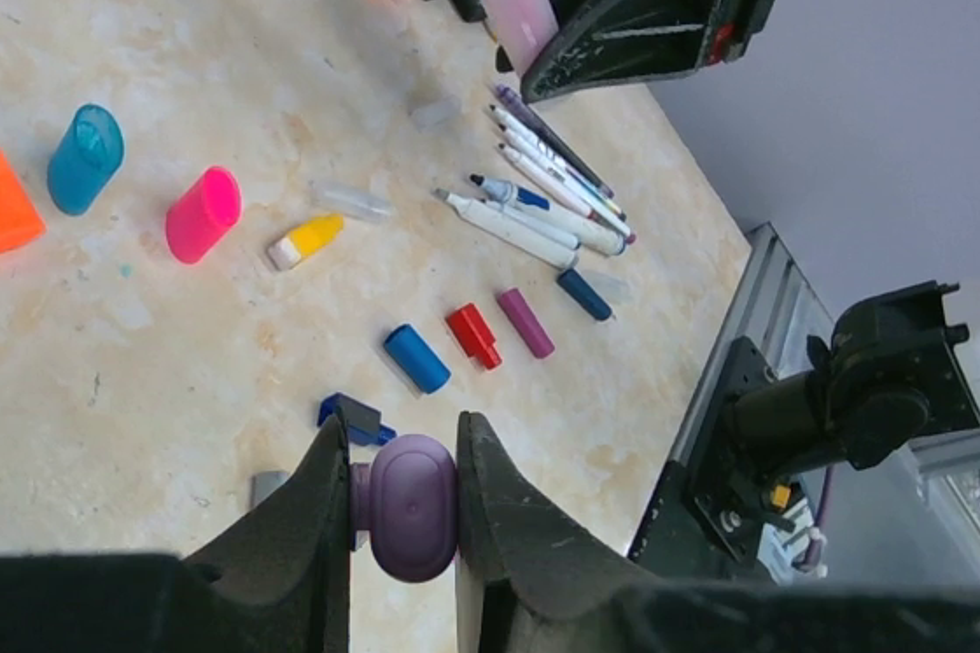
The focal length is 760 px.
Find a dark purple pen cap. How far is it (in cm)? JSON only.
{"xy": [406, 482], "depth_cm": 12.0}
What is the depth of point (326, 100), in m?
0.381
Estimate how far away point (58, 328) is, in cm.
24.8
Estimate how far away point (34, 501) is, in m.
0.224
